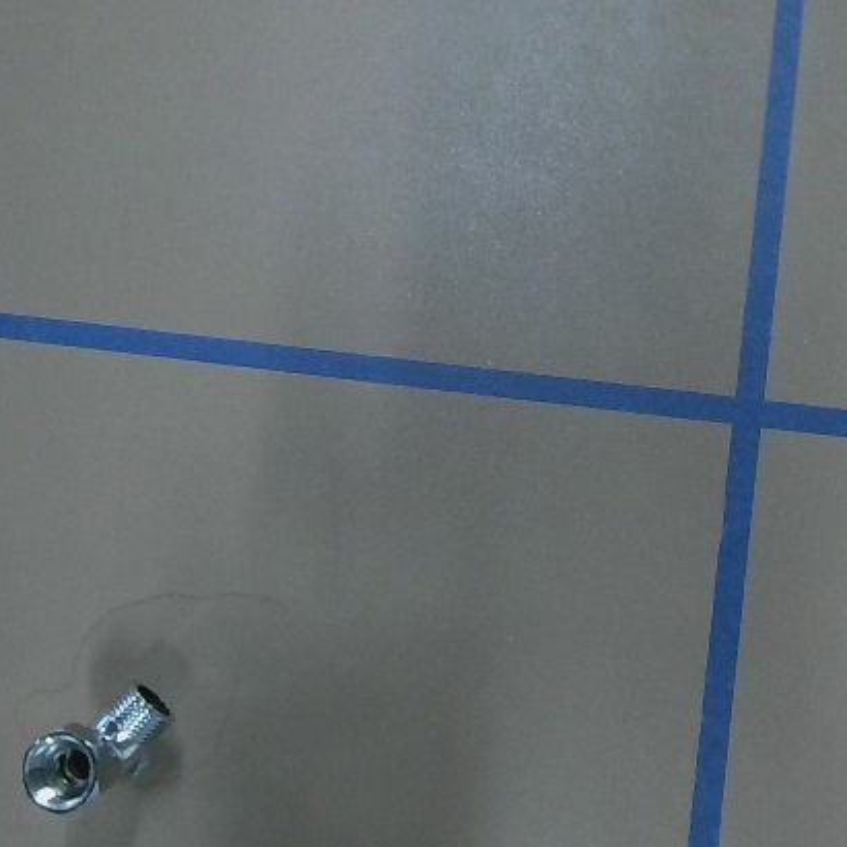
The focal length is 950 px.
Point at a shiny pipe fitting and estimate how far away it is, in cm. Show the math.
Position in the image: (75, 761)
Edge pixels: (28, 790), (170, 711)
Size in the image = √((170 − 28)² + (790 − 711)²) = 162 px
Actual size ≈ 4.9 cm
Distance from the camera = focal length × actual size / size in the image = 950 × 4.9 / 162 = 28.7 cm
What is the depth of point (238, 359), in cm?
36.0
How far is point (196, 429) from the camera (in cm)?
35.9
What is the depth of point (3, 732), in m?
0.35
